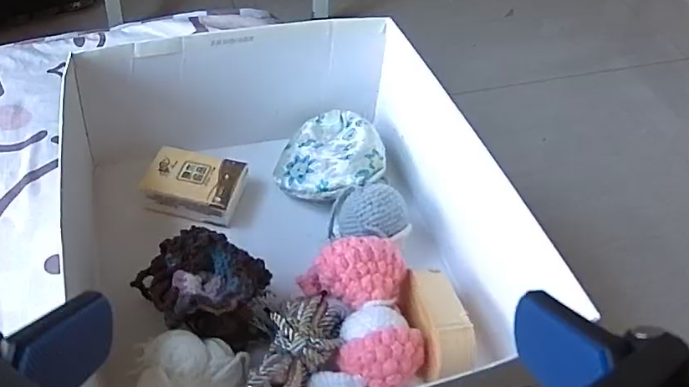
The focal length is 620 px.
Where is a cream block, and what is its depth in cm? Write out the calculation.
Pixel: (443, 318)
Edge pixels: (415, 327), (467, 314)
Apparent size = √((467 - 415)² + (327 - 314)²) = 54 px
Physical size ≈ 3.4 cm
Distance from the camera = focal length · physical size / apparent size = 620 · 3.4 / 54 = 39.0 cm
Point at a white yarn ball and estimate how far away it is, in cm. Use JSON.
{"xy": [178, 374], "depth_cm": 33.2}
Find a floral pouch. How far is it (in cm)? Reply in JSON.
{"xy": [331, 156], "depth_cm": 49.1}
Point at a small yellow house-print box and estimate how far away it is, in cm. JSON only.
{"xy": [193, 185], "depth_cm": 47.3}
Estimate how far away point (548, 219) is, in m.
0.72
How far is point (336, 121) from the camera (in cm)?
52.5
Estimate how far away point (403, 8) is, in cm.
109.3
